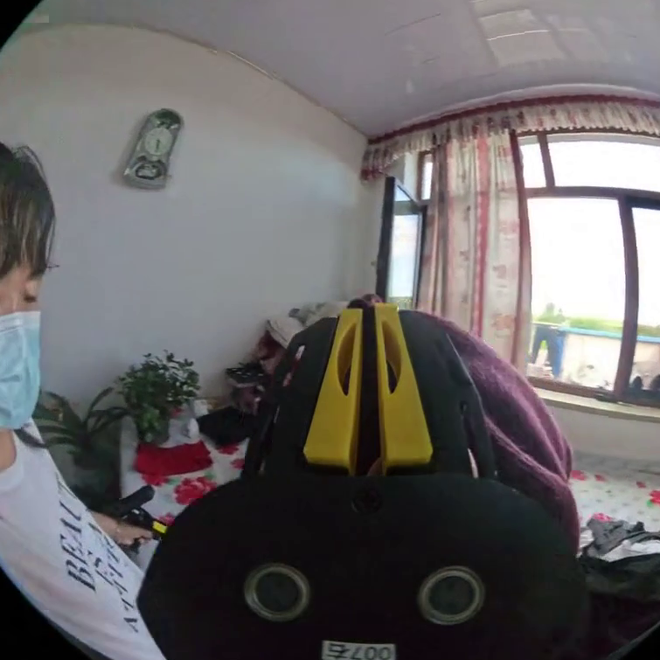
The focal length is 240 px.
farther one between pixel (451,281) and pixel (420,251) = pixel (420,251)
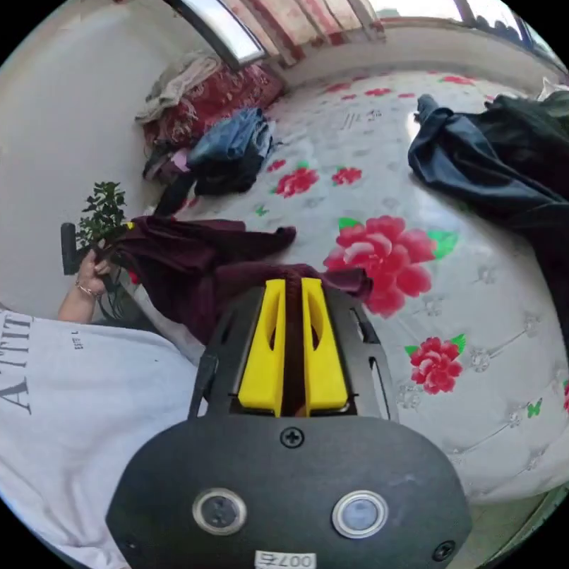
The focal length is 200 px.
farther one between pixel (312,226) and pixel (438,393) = pixel (312,226)
